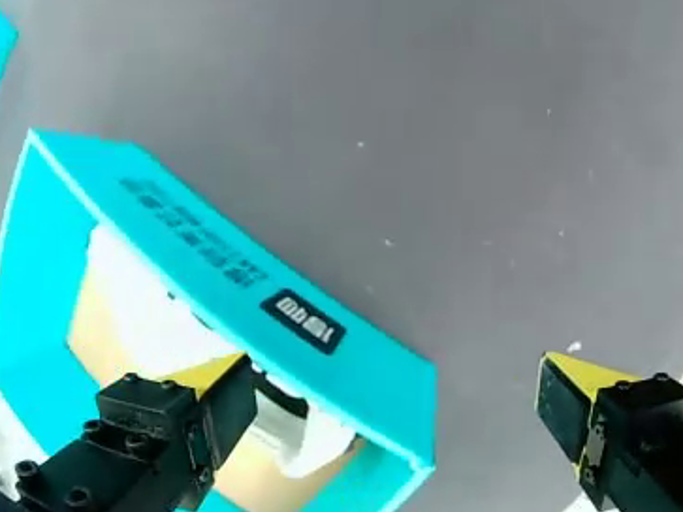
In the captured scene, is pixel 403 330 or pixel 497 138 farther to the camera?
pixel 403 330

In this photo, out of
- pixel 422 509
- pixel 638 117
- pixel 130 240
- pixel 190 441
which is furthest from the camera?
pixel 422 509

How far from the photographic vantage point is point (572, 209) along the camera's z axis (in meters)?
0.284

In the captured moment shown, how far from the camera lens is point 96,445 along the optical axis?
62 millimetres

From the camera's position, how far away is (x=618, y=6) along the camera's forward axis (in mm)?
243

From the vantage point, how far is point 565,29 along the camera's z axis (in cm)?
26.1

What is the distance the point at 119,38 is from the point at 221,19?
0.487 ft

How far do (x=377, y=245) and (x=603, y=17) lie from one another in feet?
0.958

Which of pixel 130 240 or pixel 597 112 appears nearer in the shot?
pixel 130 240

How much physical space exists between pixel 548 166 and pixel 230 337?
0.265m

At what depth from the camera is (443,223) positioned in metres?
0.310

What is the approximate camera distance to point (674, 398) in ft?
0.196

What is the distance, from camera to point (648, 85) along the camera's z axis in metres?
0.249

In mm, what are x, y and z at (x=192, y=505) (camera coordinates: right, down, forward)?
(-37, 59, 76)

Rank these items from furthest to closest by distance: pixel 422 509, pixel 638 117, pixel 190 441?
pixel 422 509
pixel 638 117
pixel 190 441

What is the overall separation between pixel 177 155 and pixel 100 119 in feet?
0.437

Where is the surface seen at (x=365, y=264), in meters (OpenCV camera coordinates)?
(0.020, 0.007, 0.329)

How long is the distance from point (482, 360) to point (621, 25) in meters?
0.330

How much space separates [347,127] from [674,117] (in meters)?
0.300

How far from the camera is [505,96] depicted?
0.931 feet

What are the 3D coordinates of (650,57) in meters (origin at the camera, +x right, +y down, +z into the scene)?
(0.274, -0.173, 0.243)

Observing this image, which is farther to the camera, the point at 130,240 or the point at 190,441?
the point at 130,240

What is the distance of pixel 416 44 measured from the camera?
0.294 m
